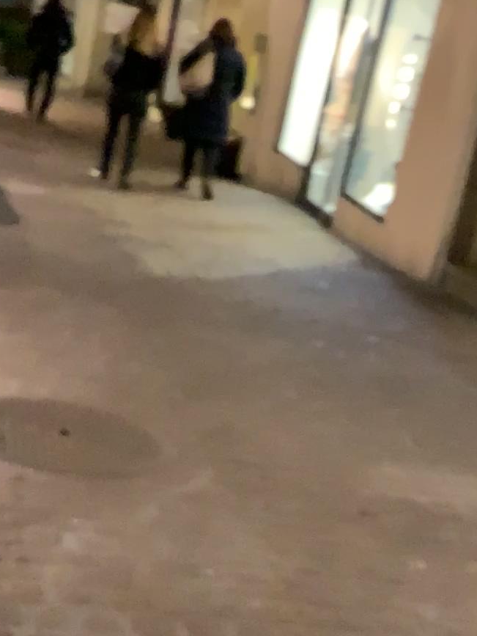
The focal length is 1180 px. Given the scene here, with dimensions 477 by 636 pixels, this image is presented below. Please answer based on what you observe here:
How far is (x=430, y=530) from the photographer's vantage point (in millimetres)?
3532

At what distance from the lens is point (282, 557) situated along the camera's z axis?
3101 millimetres

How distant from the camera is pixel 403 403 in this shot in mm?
4888

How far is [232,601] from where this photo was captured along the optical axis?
9.11 feet

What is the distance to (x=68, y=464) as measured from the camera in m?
3.44

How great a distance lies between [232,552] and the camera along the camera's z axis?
3.07m

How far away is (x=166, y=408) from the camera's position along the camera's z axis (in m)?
4.17
